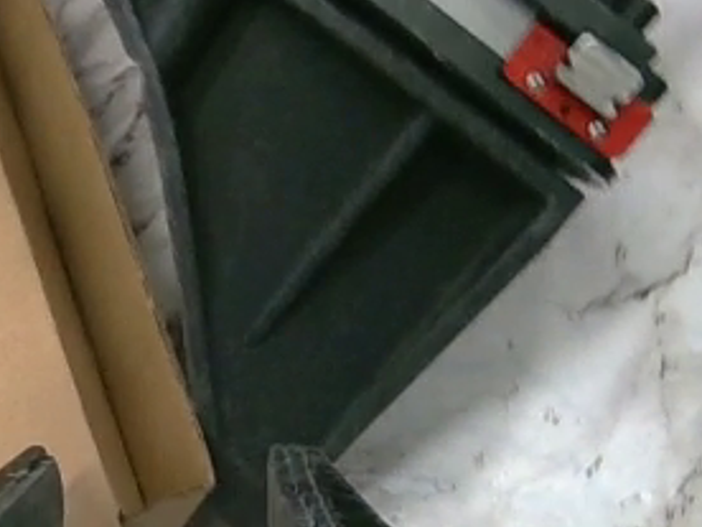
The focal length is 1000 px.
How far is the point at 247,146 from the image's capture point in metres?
0.16

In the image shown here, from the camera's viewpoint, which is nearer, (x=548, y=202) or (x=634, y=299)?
(x=548, y=202)

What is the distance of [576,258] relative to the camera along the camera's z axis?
21.6 centimetres

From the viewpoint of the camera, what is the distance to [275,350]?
0.533ft

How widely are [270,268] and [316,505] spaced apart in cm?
5.5

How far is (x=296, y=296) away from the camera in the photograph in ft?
0.53

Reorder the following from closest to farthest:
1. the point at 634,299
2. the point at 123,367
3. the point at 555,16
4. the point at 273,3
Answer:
the point at 555,16 < the point at 273,3 < the point at 123,367 < the point at 634,299

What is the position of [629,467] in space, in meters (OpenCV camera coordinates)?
(0.052, 0.039, 0.194)

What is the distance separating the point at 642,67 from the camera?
13.2cm

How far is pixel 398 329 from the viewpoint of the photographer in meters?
0.16

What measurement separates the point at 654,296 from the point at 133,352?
107 mm

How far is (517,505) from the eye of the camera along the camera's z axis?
19.0cm

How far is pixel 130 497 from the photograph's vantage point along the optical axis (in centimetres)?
16.2

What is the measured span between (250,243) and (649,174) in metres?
0.10

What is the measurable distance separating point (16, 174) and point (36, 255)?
0.02m

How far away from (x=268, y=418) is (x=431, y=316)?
0.105 ft

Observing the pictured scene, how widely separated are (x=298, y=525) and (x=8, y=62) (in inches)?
5.32

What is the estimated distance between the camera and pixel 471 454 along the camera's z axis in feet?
0.64

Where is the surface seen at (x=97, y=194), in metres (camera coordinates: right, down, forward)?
(-0.047, -0.013, 0.183)

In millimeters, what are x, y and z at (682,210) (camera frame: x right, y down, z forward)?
(69, -11, 222)

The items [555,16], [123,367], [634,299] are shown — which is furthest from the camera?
[634,299]

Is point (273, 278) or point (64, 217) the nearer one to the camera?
point (273, 278)

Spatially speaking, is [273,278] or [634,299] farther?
[634,299]
